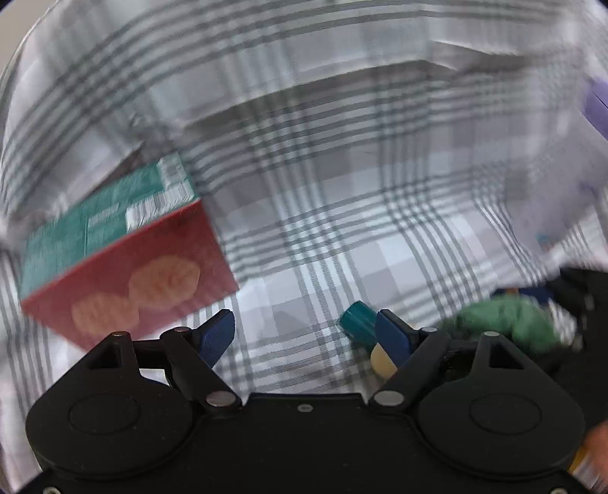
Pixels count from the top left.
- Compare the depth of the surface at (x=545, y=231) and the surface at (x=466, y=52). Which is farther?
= surface at (x=545, y=231)
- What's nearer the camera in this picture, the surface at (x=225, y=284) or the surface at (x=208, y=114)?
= surface at (x=208, y=114)
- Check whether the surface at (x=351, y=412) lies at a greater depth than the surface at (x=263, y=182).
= no
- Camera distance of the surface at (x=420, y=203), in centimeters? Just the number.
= 24.6
